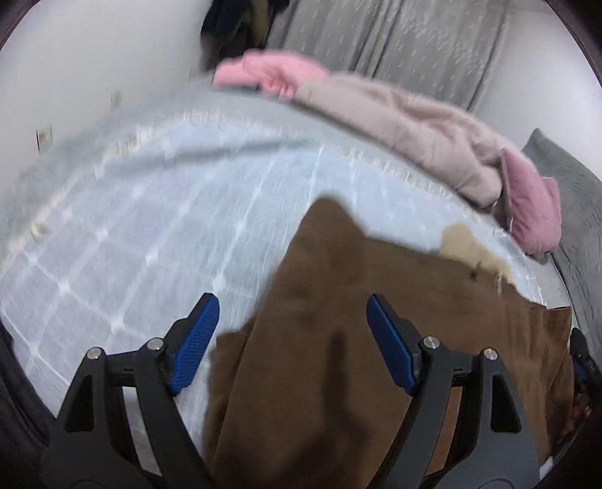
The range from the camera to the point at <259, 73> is 58.0 cm.
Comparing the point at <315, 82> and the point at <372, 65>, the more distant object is the point at <372, 65>.
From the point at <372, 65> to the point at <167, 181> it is 196.1 cm.
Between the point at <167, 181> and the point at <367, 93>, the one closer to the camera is the point at <167, 181>.
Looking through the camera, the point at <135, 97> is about 87.2 cm away.
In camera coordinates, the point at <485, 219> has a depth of 53.1 cm.
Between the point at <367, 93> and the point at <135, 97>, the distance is 118.7 cm.
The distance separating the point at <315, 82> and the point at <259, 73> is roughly 18.1 cm.
